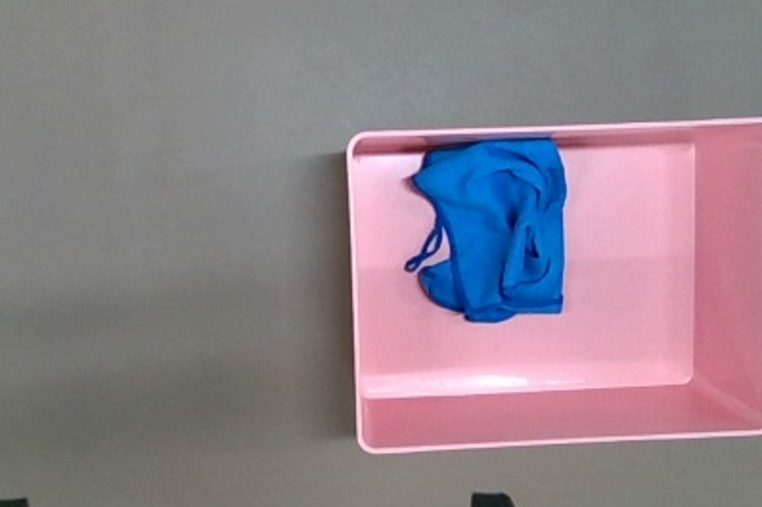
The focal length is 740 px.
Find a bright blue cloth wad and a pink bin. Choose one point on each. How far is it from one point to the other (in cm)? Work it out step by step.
Bright blue cloth wad: pixel (494, 194), depth ≈ 60.4 cm
Pink bin: pixel (661, 351), depth ≈ 66.4 cm
Offset across the image ≈ 21.6 cm
Depth offset = 66.4 − 60.4 = 6.0 cm
Straight-line distance = √(offset across the image² + depth offset²) = √(21.6² + 6.0²) = 22.4 cm
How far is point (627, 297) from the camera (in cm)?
65.8
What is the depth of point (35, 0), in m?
0.63
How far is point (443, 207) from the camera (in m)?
0.62
